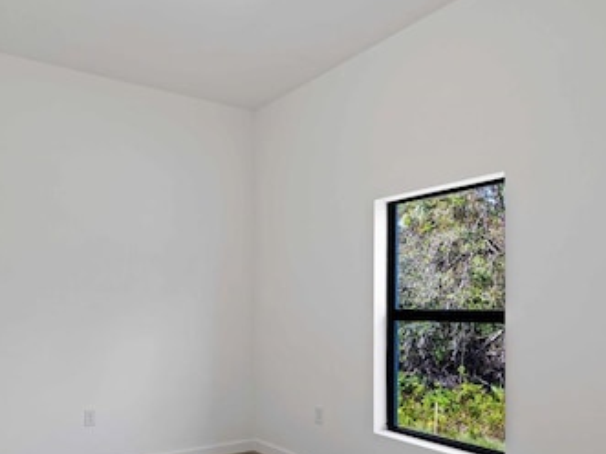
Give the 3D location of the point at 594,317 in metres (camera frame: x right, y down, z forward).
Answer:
(1.19, 0.39, 2.53)

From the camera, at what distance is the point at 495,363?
3.03 m

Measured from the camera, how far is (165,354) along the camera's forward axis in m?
4.00

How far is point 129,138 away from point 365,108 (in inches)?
64.1

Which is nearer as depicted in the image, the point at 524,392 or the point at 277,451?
the point at 524,392

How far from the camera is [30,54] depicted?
11.7 ft

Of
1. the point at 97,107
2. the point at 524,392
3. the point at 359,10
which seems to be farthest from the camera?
the point at 97,107

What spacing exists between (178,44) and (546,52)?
1995 millimetres

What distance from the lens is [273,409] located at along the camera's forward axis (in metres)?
4.23

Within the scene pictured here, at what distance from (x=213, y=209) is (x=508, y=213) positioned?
7.40ft

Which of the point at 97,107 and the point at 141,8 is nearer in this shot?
the point at 141,8

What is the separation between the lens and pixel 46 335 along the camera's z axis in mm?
3462

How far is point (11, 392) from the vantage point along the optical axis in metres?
3.27

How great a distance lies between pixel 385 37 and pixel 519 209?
138 centimetres

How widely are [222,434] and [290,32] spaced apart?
2857mm

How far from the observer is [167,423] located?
393 cm

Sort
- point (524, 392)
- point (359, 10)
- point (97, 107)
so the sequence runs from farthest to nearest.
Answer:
point (97, 107) → point (359, 10) → point (524, 392)

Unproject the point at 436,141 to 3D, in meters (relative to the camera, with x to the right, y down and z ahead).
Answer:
(0.69, -0.43, 3.28)

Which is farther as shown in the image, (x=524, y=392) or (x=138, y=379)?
(x=138, y=379)

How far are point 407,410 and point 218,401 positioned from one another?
152 centimetres

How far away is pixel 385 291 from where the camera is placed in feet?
11.7

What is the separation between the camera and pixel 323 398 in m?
3.80

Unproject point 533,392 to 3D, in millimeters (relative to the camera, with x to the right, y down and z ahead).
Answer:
(1037, 768, 2700)
